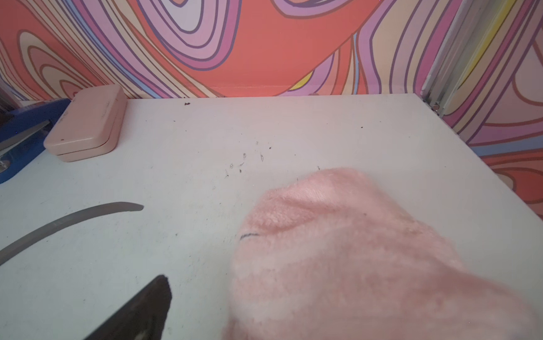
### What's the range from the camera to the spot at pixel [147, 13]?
around 34.8 cm

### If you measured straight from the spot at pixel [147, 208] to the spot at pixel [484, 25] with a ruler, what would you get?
around 51.2 cm

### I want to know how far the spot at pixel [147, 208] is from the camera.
around 22.9 cm

